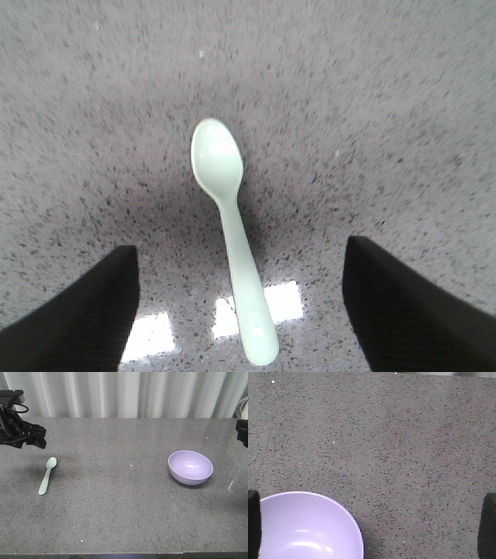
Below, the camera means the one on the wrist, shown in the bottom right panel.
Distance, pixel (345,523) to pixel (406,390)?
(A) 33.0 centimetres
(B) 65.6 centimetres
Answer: A
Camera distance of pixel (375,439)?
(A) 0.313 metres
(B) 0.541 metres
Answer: B
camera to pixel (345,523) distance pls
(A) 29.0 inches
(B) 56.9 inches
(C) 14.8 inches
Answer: C
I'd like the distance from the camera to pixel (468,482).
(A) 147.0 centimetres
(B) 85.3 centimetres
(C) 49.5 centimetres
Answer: C
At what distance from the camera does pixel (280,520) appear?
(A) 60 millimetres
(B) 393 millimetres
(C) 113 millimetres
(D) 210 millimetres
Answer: B
